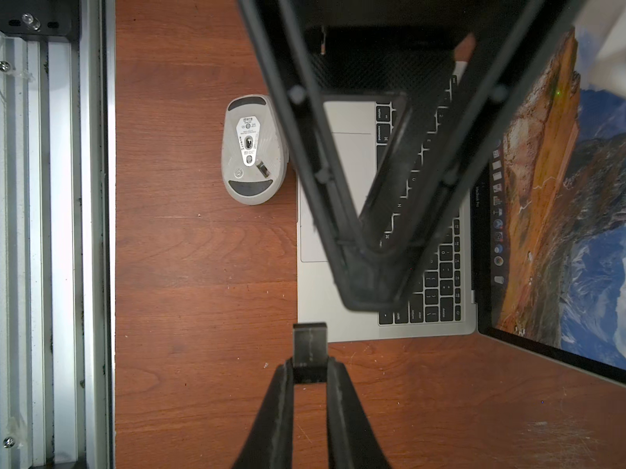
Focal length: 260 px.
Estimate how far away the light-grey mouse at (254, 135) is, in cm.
23.9
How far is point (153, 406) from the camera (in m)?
0.287
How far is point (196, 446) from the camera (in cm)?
29.4
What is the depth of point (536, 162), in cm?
25.3
